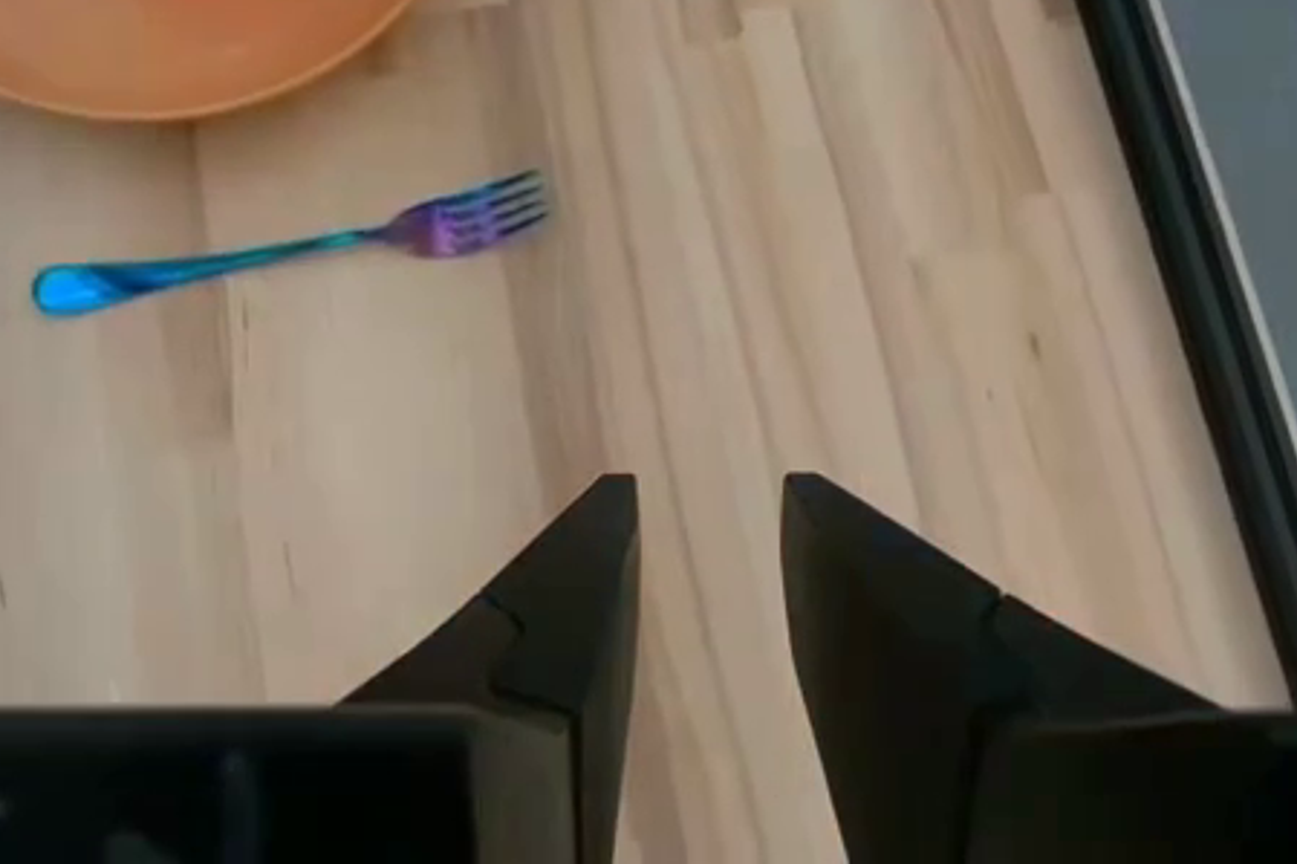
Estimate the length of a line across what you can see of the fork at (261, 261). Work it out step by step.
Actual size: about 19.6 cm
Edge pixels: (38, 306), (545, 204)
Size in pixels = sqrt((545 - 38)^2 + (306 - 204)^2) = 517 px
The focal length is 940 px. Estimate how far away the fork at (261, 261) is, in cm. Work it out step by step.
Distance from the camera = focal length * actual size / size in pixels = 940 * 19.6 / 517 = 35.6 cm
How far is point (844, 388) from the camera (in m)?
0.377
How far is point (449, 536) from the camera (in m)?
0.351
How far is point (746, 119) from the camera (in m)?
0.396
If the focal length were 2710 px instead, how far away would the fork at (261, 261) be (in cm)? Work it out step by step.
Distance from the camera = focal length * actual size / size in pixels = 2710 * 19.6 / 517 = 102.7 cm
